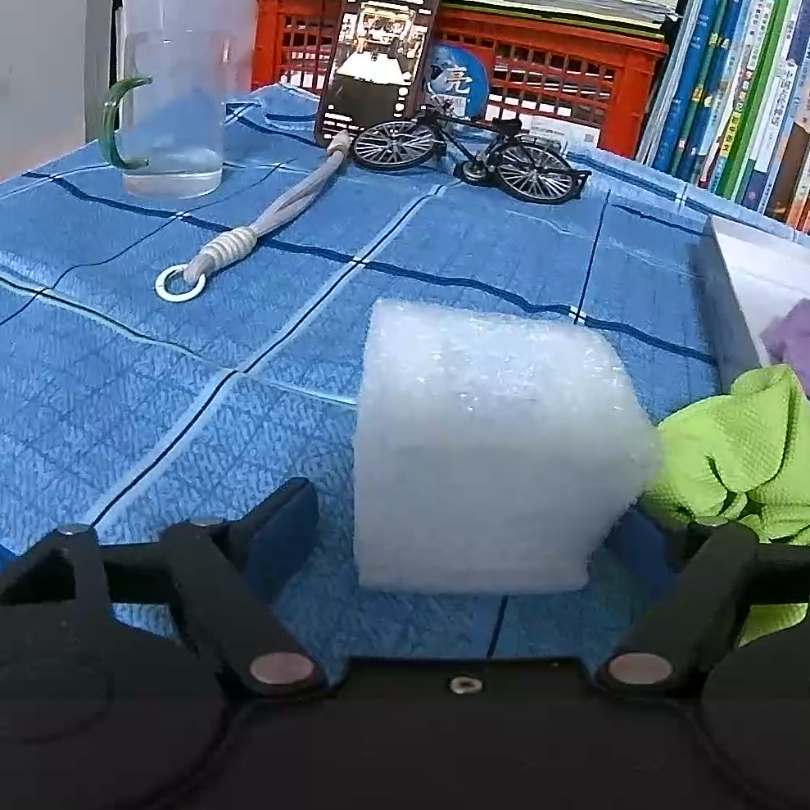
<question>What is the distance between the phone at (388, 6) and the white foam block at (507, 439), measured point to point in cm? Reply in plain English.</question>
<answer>The distance of the phone at (388, 6) from the white foam block at (507, 439) is about 43.5 centimetres.</answer>
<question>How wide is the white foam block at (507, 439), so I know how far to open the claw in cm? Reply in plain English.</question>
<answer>The white foam block at (507, 439) has a width of 6.1 centimetres.</answer>
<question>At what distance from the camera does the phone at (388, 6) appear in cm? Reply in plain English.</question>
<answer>The photo places the phone at (388, 6) at a depth of 43.5 centimetres.</answer>
